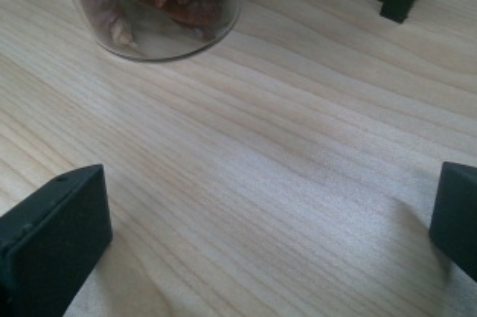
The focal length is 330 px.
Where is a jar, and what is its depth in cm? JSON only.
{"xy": [160, 11], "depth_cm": 10.9}
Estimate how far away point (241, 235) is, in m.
0.095
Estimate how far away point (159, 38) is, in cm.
11.7
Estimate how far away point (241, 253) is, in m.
0.093
